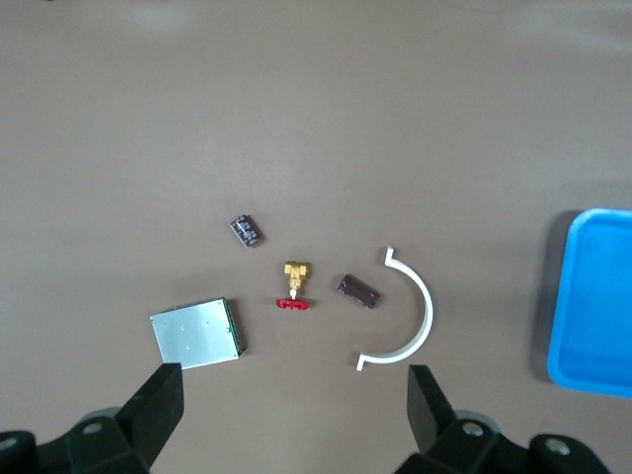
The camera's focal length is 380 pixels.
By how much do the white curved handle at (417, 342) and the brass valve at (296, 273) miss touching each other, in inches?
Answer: about 4.4 in
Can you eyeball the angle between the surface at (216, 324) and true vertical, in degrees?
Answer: about 89°
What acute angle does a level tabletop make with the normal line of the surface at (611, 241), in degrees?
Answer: about 90°
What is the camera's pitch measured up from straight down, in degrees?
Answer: about 9°
